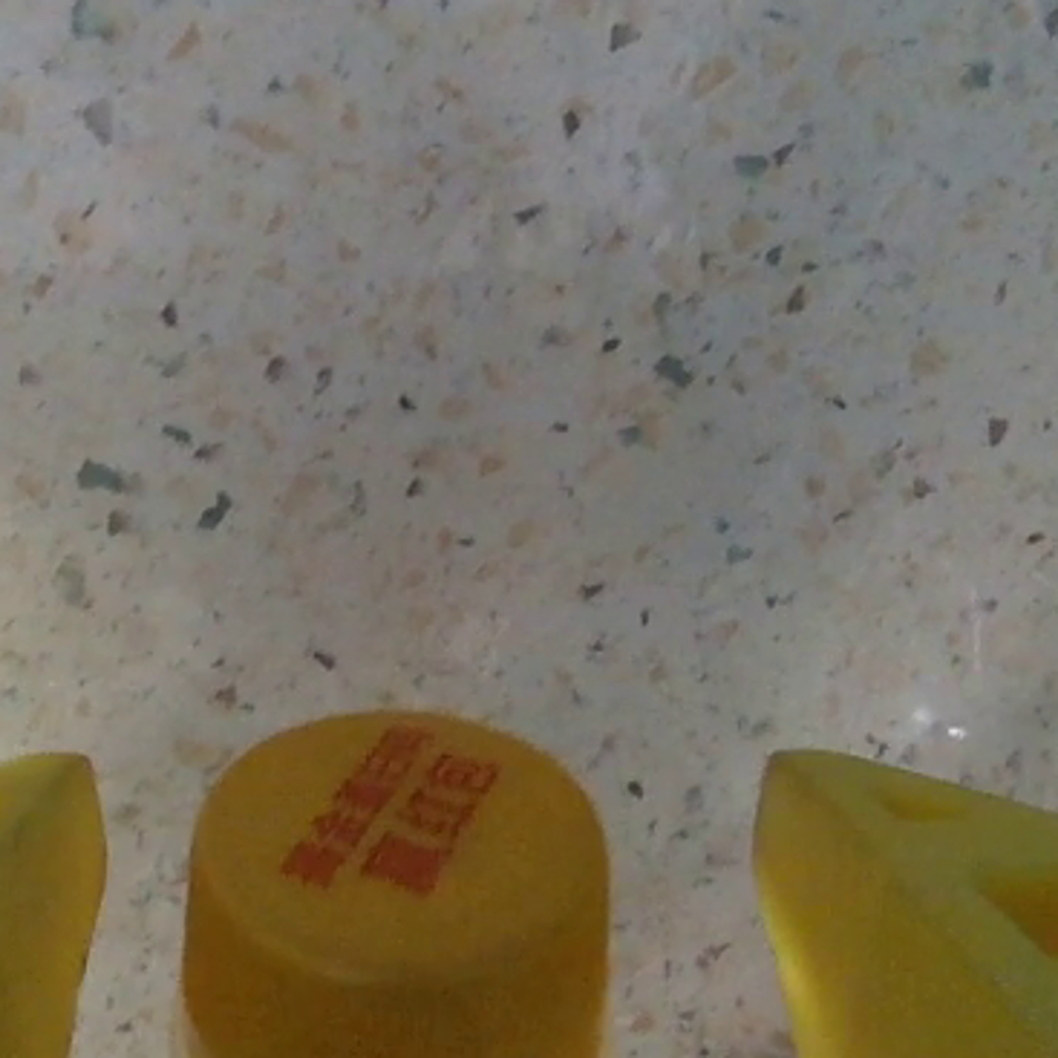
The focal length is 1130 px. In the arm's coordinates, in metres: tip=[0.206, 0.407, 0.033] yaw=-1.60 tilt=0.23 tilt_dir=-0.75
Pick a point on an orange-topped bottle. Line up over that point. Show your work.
Orange-topped bottle: pixel (396, 866)
Spot straight below the gripper: (427, 805)
Offset right in the picture ≈ -0.004 m
Offset up in the picture ≈ 0.006 m, ignoring height (the point only appears below the landing spot because of the viewpoint)
Picture right, in the arm's axes = (cos(yaw), sin(yaw)) = (cos(-1.60), sin(-1.60)) = (-0.029, -1.000)
Picture up, in the arm's axes = (-sin(yaw), cos(yaw)) = (1.000, -0.029)
Move = offset right × picture right + offset up × picture up = -0.004 × (-0.029, -1.000) + 0.006 × (1.000, -0.029) = (0.006, 0.004) m
Target = tip + move = (0.206, 0.407) + (0.006, 0.004) = (0.212, 0.411) m
Length of the move = √(0.006² + 0.004²) = 0.007 m
Already lined up (within 0.02 m)? 0.007 < 0.02, so yes
